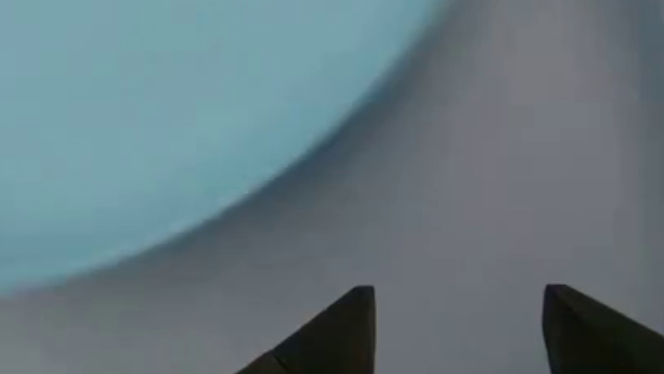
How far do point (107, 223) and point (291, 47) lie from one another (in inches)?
2.74

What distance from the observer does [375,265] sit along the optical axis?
145 millimetres

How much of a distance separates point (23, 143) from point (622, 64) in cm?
16.8

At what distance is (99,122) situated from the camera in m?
0.16

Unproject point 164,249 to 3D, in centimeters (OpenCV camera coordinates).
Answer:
(-4.6, 1.8, 15.5)

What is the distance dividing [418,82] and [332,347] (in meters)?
0.09

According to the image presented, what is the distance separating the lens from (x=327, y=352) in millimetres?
74

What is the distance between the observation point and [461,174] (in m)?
0.14

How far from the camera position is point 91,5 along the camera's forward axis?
0.16 meters

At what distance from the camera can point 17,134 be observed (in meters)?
0.16

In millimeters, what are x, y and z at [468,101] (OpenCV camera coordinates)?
(38, -24, 143)

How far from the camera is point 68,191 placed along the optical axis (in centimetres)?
15.6

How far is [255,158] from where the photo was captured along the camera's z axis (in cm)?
15.0

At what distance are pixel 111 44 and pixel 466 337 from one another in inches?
5.05

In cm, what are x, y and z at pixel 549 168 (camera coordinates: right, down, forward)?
(6.0, -0.5, 13.9)

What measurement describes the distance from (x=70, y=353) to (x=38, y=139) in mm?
61

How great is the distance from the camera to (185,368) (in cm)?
15.2

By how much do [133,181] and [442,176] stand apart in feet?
0.28
